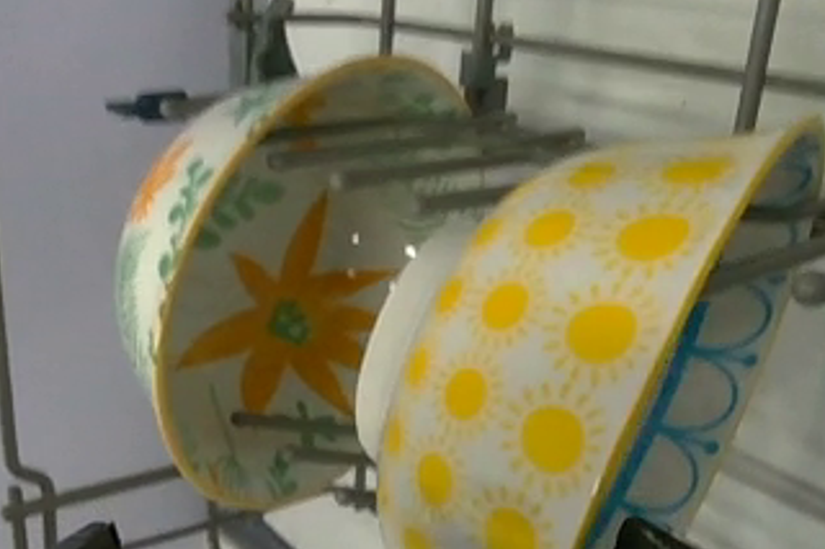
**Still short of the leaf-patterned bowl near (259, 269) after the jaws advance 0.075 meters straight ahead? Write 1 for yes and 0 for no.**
1

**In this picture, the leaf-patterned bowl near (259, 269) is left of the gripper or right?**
left

